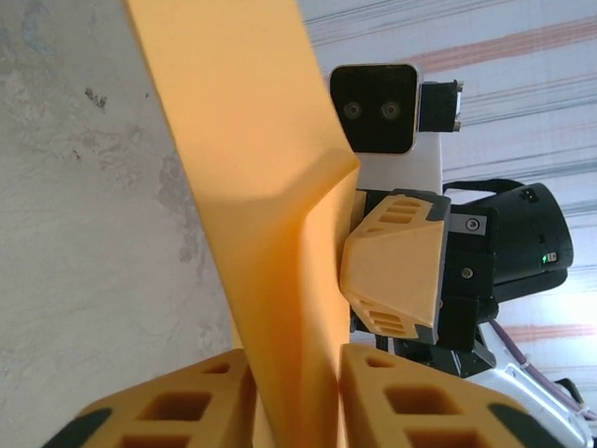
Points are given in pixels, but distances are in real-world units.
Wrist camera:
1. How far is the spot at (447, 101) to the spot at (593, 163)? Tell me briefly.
roughly 65.3 centimeters
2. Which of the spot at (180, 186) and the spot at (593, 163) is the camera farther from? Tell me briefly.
The more distant is the spot at (593, 163).
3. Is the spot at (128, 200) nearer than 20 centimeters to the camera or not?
no
